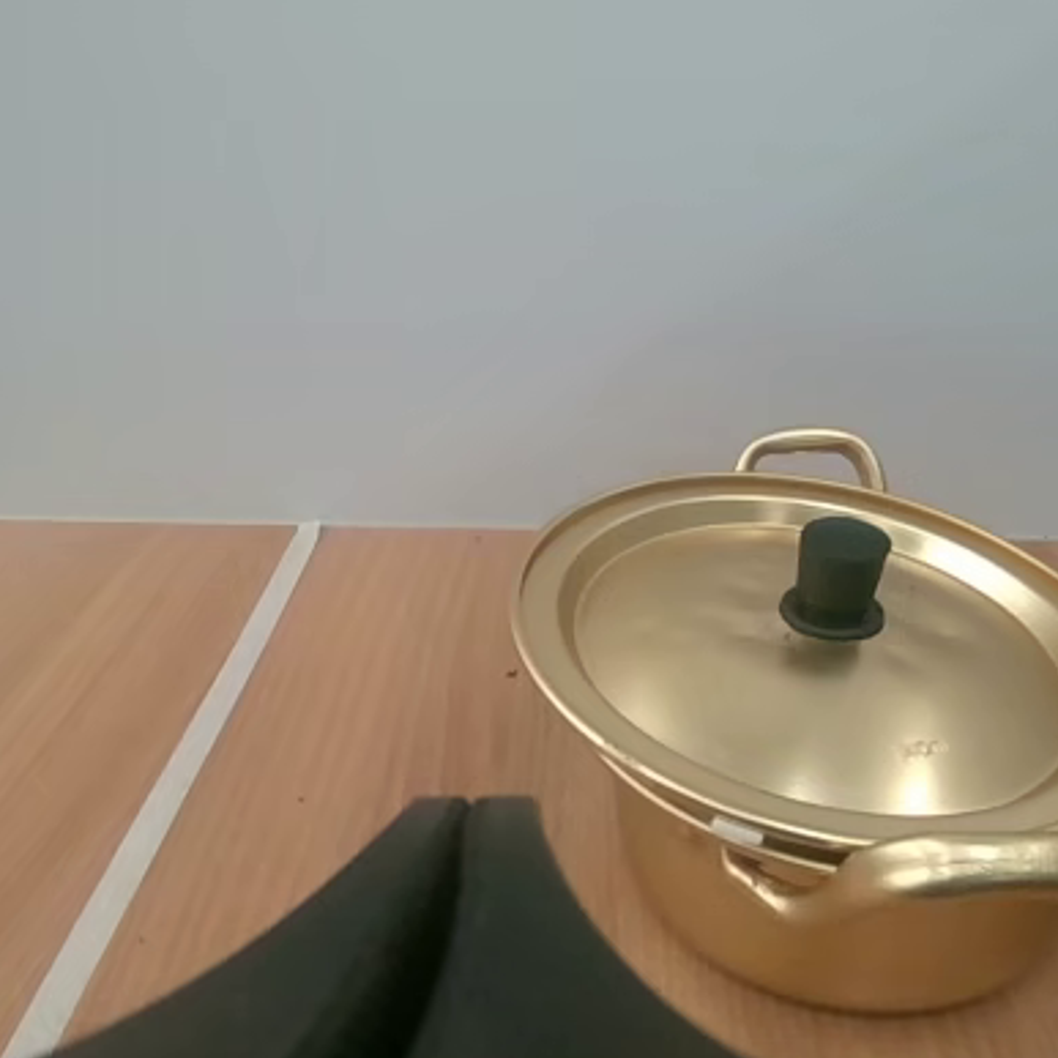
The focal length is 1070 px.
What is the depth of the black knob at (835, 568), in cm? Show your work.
Real size ≈ 3.2 cm
Opposite edges: (828, 637), (841, 518)
Apparent size = √((841 − 828)² + (637 − 518)²) = 120 px
Depth = focal length × real size / apparent size = 1070 × 3.2 / 120 = 28.5 cm
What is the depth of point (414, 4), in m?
0.386
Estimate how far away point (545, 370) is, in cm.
46.0
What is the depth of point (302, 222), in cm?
43.0
